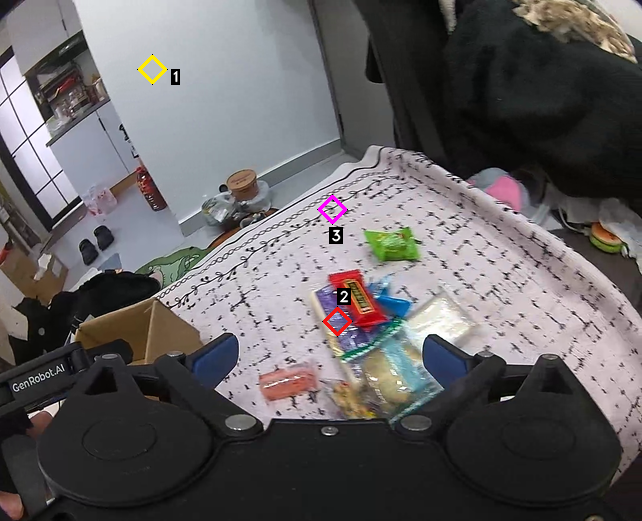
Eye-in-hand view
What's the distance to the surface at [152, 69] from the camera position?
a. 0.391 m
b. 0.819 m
b
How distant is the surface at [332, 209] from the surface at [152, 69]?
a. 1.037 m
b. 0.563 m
a
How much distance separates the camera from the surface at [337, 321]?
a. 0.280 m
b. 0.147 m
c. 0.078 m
a
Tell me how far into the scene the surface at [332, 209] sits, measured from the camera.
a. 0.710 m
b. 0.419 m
b
